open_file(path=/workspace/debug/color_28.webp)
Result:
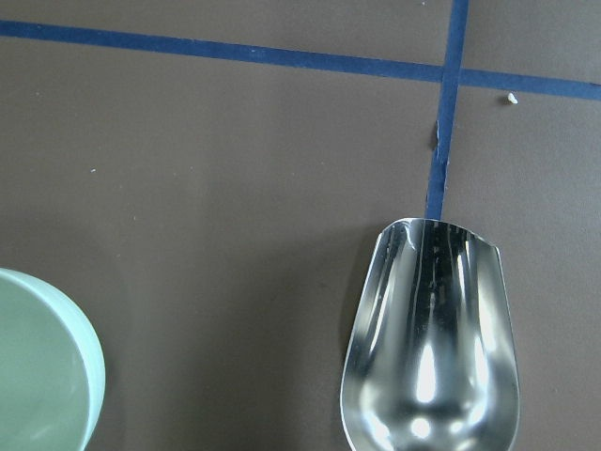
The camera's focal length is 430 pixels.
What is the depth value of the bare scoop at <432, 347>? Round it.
About 0.25 meters from the camera.
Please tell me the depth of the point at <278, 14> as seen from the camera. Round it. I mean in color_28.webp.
It's 0.27 meters away.
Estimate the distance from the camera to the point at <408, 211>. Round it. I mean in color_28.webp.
It's about 0.27 meters away.
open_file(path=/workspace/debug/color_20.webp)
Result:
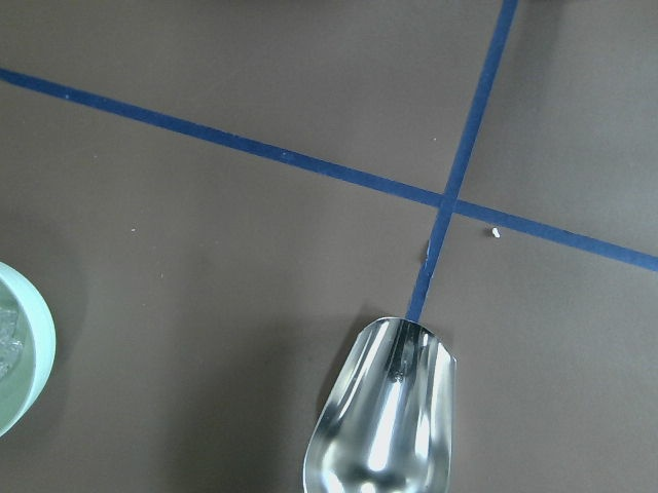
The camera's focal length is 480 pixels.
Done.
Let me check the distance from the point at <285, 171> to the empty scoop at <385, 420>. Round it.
About 0.19 meters, straight-line.
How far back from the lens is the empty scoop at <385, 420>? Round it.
0.33 meters, roughly.
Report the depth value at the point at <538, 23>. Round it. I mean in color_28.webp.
Maybe 0.26 meters.
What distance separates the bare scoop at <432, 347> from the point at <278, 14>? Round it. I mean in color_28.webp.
~0.22 meters
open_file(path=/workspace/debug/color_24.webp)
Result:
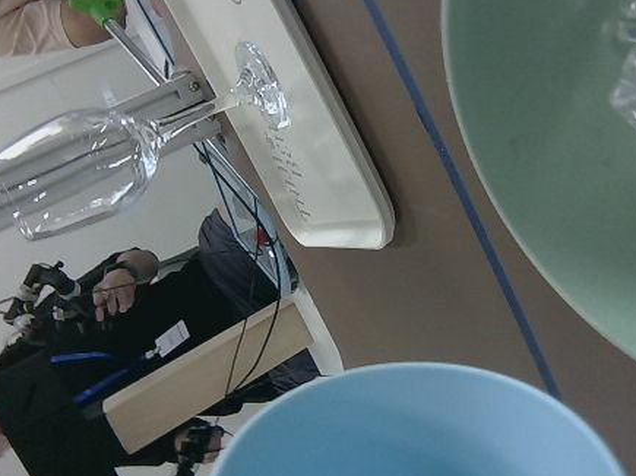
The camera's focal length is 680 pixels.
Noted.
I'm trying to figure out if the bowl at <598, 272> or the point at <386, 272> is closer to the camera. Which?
Should be the bowl at <598, 272>.
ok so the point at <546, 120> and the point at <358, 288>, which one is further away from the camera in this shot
The point at <358, 288>, I'd say.
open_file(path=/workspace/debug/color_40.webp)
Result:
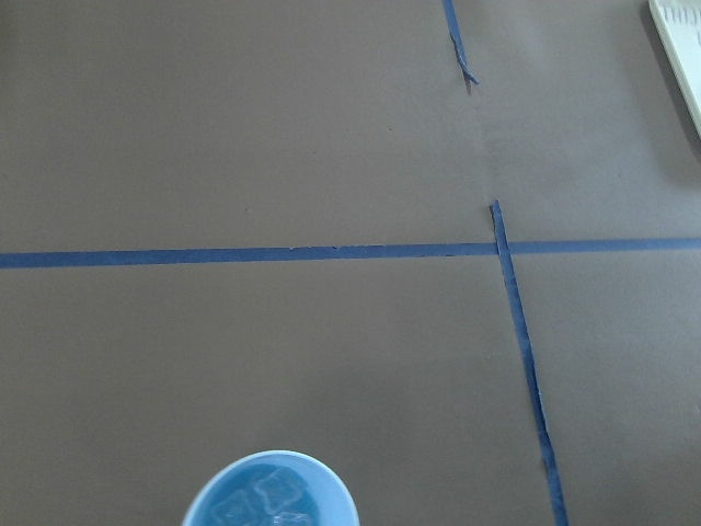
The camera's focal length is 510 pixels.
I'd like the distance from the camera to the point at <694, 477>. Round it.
Maybe 0.37 meters.
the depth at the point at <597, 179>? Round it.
Maybe 0.45 meters.
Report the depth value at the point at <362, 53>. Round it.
Around 0.43 meters.
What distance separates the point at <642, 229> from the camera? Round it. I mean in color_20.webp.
About 0.34 meters from the camera.
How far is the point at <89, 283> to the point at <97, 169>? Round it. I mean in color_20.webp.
The distance is about 0.08 meters.
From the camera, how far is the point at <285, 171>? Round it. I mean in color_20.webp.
Roughly 0.34 meters from the viewpoint.
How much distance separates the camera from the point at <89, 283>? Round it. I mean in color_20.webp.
0.35 meters from the camera.
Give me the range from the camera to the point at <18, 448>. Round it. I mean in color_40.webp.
Looks like 0.28 meters.
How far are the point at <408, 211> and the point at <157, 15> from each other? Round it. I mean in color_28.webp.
roughly 0.20 meters
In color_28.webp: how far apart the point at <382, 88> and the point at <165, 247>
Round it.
About 0.17 meters apart.
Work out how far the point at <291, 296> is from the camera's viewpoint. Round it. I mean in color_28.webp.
Roughly 0.27 meters.
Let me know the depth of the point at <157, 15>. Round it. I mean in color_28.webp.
Depth: 0.27 meters.
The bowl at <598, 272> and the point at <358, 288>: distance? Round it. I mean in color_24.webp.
Best guess: 0.38 meters.
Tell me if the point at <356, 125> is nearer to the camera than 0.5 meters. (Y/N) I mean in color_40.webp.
Y.
